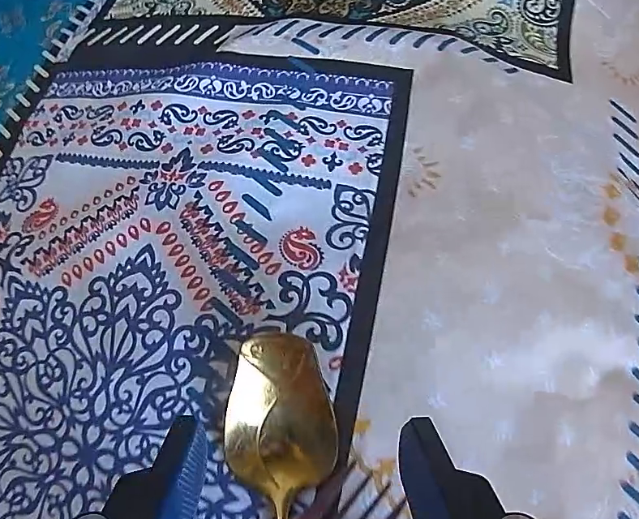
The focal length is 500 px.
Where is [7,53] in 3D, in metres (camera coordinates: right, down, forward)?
(-0.174, -0.122, 0.228)

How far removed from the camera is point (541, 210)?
16.6 centimetres

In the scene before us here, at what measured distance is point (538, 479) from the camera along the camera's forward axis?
0.430ft

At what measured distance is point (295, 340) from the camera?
140 mm

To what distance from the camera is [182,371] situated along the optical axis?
0.150 meters

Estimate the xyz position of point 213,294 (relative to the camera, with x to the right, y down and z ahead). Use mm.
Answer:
(-34, 11, 160)

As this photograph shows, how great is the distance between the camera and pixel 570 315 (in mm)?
151

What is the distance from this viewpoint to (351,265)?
0.160 m

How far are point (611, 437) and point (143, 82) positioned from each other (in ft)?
0.752

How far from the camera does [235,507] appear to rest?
132 millimetres

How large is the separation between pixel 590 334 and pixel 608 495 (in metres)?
0.054

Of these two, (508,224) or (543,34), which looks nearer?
(508,224)

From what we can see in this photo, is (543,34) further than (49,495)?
Yes

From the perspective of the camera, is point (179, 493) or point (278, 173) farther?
point (278, 173)

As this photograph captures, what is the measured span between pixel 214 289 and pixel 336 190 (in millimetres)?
54

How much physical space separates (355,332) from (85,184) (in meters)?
0.122

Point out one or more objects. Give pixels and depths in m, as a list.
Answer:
- patterned mat (516, 276): 0.157 m
- gold spoon (279, 412): 0.130 m

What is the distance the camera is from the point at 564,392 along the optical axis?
14.1cm
